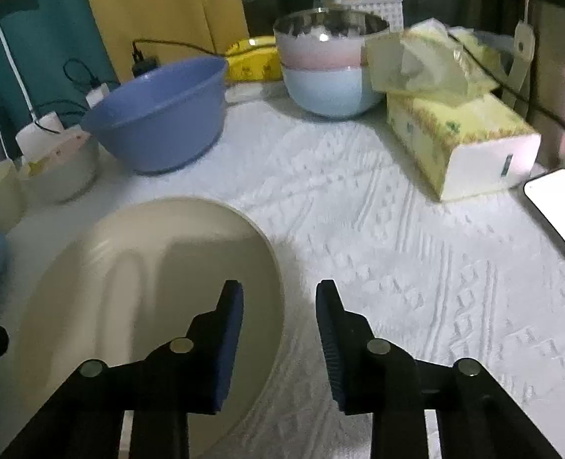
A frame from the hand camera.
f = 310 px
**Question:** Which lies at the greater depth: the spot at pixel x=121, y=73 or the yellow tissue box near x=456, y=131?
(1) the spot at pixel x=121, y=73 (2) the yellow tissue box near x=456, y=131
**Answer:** (1) the spot at pixel x=121, y=73

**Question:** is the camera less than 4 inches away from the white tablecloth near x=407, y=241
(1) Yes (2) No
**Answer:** (2) No

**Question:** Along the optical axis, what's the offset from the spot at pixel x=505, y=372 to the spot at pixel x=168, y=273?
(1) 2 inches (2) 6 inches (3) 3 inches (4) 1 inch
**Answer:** (3) 3 inches

